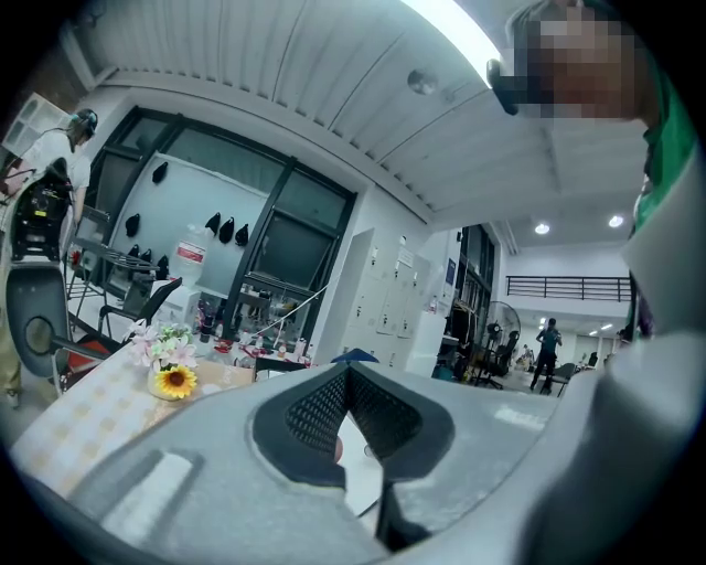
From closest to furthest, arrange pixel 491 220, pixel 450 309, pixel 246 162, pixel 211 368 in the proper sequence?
pixel 211 368 < pixel 246 162 < pixel 491 220 < pixel 450 309

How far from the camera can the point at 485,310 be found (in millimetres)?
4628

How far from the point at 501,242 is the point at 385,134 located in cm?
660.0

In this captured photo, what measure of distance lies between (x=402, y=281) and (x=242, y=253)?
1.694m

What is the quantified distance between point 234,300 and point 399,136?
243.0 cm

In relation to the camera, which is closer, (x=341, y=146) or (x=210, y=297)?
(x=210, y=297)

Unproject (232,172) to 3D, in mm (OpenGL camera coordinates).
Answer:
(-1388, 1267, -1509)

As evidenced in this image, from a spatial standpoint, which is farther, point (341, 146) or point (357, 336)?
point (341, 146)

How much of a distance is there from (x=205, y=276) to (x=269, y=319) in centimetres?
86.3

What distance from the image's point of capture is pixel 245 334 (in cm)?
140.4

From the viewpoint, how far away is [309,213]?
203.4cm

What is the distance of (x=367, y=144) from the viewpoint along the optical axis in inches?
64.27

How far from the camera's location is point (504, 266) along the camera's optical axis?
5339mm

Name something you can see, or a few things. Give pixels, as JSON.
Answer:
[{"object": "sunflower", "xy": [174, 380]}]

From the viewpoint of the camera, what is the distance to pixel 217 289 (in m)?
1.481

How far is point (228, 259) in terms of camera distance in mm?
1522

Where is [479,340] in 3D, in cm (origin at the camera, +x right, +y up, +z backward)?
(302.3, -141.3, -322.0)

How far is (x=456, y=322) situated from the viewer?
2796 millimetres
